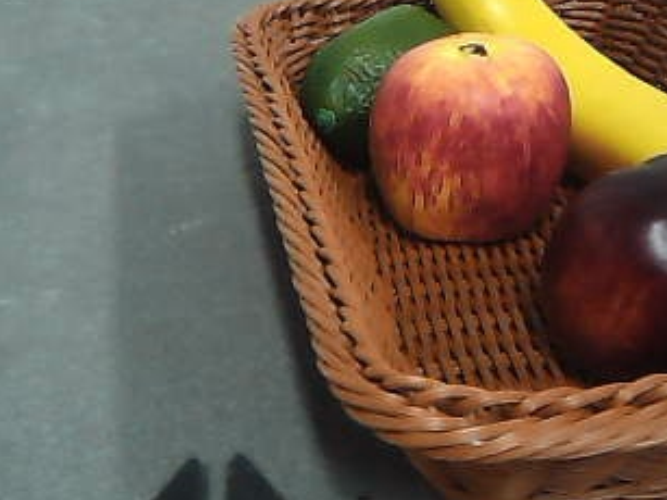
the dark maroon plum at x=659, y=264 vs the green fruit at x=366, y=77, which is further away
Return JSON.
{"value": "green fruit"}
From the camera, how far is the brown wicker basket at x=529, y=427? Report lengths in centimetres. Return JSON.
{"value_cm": 21.7}
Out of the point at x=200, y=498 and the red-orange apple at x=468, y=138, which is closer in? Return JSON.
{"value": "point at x=200, y=498"}
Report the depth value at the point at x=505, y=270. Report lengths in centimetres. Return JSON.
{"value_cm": 35.4}
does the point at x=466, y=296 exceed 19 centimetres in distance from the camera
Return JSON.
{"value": true}
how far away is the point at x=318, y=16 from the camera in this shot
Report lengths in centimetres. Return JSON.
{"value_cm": 44.9}
